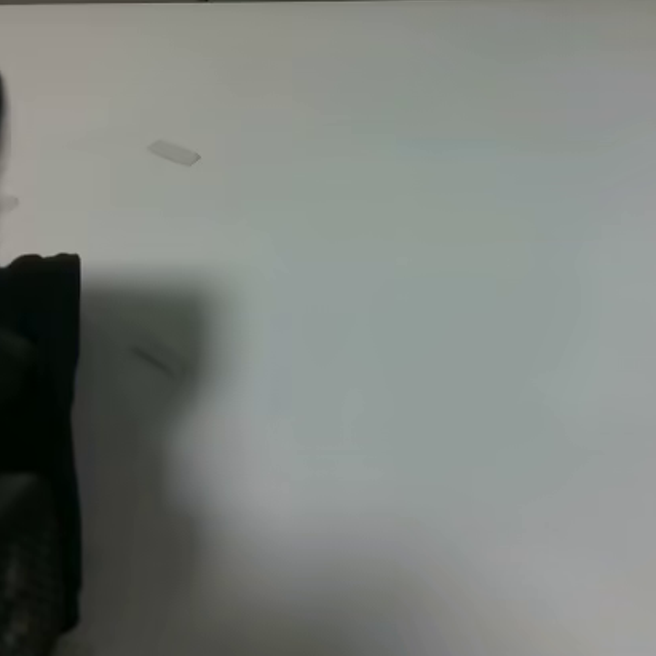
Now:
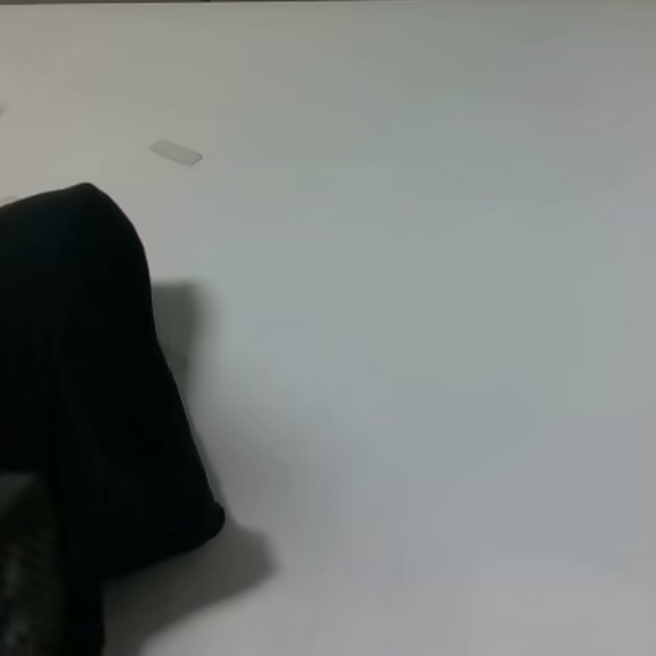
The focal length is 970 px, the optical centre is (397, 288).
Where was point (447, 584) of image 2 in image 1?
[447, 586]
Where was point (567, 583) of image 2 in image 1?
[567, 584]
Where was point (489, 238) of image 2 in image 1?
[487, 239]
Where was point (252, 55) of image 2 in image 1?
[250, 55]
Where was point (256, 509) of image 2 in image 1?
[255, 511]
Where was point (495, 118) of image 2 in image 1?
[493, 119]
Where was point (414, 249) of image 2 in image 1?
[412, 250]
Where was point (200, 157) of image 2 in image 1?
[198, 157]
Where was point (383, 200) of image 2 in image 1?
[382, 200]
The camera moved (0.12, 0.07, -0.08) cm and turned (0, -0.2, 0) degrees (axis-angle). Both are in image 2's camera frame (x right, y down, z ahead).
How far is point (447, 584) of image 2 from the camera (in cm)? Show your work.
Same point in image 1: (447, 586)
Lens distortion: small
Without the rotation = (447, 586) rotated by (0, 0.2, 0) degrees = (450, 586)
Disparity in x = 450 - 447 = 3 px, too small to triangulate
Estimated depth ≈ 39.4 cm
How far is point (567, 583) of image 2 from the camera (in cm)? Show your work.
Same point in image 1: (567, 584)
Lens distortion: small
Without the rotation = (567, 584) rotated by (0, 0.2, 0) degrees = (570, 584)
Disparity in x = 570 - 567 = 3 px, too small to triangulate
Estimated depth ≈ 39.5 cm
